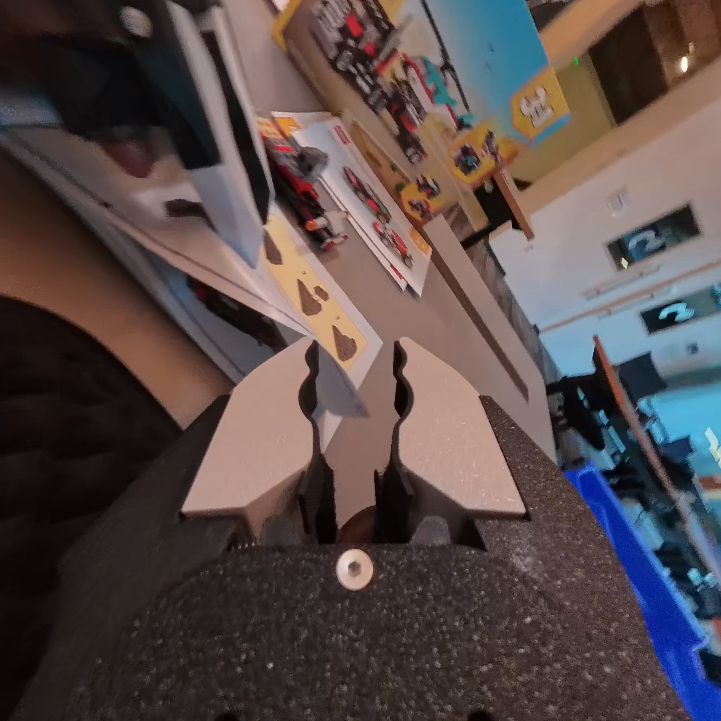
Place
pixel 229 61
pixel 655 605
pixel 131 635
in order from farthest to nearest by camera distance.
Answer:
pixel 655 605 > pixel 229 61 > pixel 131 635

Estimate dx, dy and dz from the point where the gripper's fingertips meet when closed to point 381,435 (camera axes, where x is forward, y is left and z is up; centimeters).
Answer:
(7.1, -1.7, -6.1)

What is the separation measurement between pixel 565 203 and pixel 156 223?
15.930 feet

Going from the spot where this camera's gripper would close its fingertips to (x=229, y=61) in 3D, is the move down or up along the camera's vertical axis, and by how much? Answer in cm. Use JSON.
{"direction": "up", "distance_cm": 12.7}

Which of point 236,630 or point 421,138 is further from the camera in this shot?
point 421,138

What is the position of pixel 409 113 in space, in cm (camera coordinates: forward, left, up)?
(33.1, -5.4, 27.0)

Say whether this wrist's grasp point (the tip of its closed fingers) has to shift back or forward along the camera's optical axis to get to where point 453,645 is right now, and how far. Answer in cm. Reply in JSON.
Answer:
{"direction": "back", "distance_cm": 10.2}

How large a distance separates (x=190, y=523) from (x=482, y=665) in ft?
0.179

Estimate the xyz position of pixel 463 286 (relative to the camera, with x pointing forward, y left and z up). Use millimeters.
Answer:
(496, -170, 121)

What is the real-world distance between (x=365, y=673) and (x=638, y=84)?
590.8 centimetres

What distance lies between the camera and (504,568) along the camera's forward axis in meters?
0.051

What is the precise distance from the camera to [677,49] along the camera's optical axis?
3.388 m

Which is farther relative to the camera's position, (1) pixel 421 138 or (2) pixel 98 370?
(1) pixel 421 138

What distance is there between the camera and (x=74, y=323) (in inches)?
4.20

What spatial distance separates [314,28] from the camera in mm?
307

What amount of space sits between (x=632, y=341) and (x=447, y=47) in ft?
18.035

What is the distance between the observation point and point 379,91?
326 mm

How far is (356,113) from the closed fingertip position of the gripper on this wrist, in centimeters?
33.8

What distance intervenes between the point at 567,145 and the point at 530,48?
19.019ft

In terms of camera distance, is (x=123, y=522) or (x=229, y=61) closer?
(x=123, y=522)

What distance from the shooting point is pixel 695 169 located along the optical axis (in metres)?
3.171

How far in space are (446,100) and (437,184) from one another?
7.8 centimetres

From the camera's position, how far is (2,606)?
0.228ft

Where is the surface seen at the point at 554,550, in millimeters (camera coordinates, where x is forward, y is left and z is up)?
(57, -36, -36)

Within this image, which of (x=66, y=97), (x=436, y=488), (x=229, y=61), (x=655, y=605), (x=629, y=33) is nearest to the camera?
(x=436, y=488)

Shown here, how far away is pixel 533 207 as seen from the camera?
13.310 feet

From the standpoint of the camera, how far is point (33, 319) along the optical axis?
0.094 metres
